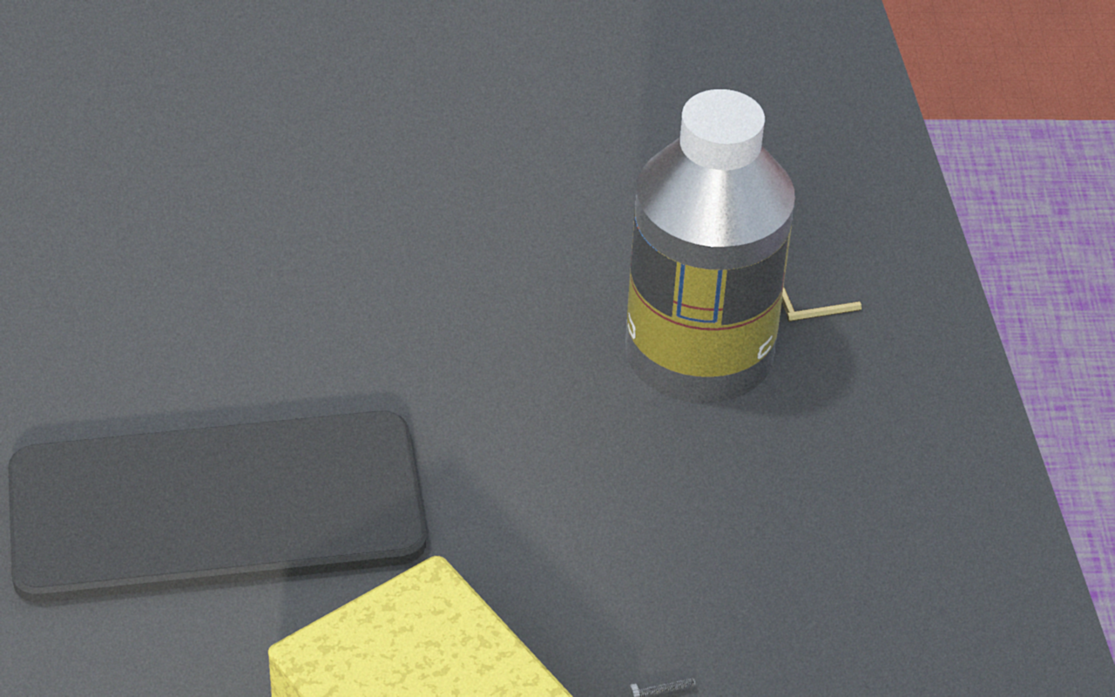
viewer distance to the bolt seen at <659, 688>:
95 centimetres
sensor-to-bottle seen at <709, 254> distance:
100 centimetres
estimated depth of pixel <131, 463>:
101 centimetres
shallower of pixel <292, 673> and pixel <265, 141>:
Pixel <292, 673>
pixel <772, 559> vs pixel <692, 90> nearer camera:
Pixel <772, 559>
pixel <248, 429> depth:
103 centimetres
